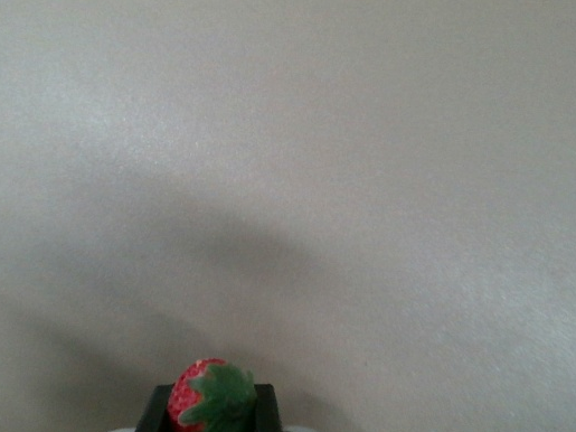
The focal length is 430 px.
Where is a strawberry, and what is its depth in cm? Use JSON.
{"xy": [211, 401], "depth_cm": 13.6}
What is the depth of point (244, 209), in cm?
19.3
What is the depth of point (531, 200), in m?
0.169
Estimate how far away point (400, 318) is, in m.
0.176
